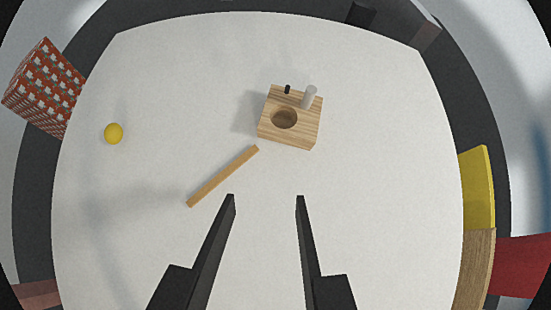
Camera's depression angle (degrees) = 73
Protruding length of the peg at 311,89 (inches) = 1.6
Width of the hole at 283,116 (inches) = 1.5
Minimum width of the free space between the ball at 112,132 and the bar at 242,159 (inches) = 6.8
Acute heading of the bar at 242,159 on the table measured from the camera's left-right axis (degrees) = 42
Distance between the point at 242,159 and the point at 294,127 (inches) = 3.4
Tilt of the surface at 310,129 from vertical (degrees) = 90
